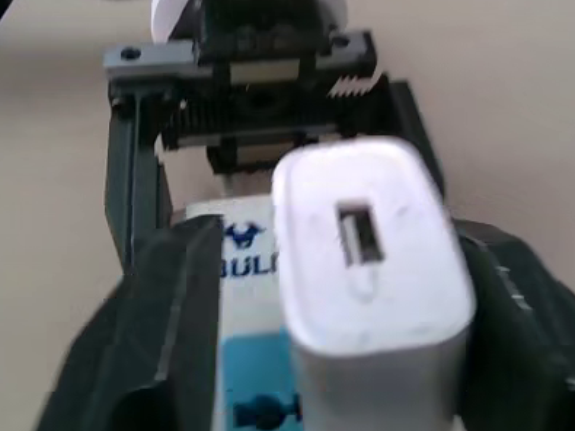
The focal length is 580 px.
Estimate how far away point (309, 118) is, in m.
0.168
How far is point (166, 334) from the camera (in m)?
0.065
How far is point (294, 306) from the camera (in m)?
0.073
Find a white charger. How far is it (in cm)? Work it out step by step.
Location: (374, 283)
Edges: (292, 337), (474, 305)
Apparent span = sqrt((474 - 292)**2 + (337 - 305)**2) = 185 px
Actual span ~ 2.3 cm
Depth = focal length * actual span / apparent span = 580 * 2.3 / 185 = 7.2 cm
